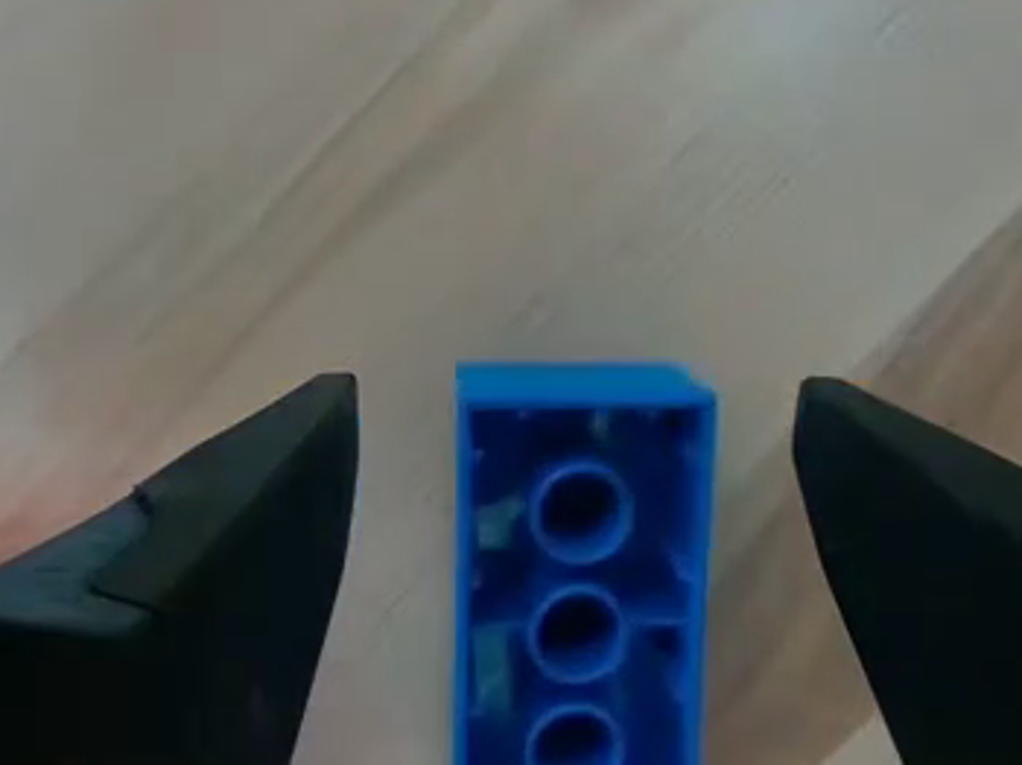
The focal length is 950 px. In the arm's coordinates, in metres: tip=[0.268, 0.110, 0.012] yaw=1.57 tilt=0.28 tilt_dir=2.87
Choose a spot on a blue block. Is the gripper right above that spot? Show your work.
Blue block: pixel (582, 436)
Going straight down, the gripper lands at: (586, 409)
Gap right in the picture ≈ 0.000 m
Gap up in the picture ≈ -0.003 m
Picture right, in the arm's axes = (cos(yaw), sin(yaw)) = (cos(1.57), sin(1.57)) = (0.001, 1.000)
Picture up, in the arm's axes = (-sin(yaw), cos(yaw)) = (-1.000, 0.001)
Move = gap right × picture right + gap up × picture up = 0.000 × (0.001, 1.000) + (-0.003) × (-1.000, 0.001) = (0.003, 0.000) m
Goal = tip + move = (0.268, 0.110) + (0.003, 0.000) = (0.271, 0.110) m
Length of the move = √(0.003² + 0.000²) = 0.003 m
Lined up (within 0.02 m)? 0.003 < 0.02, so yes
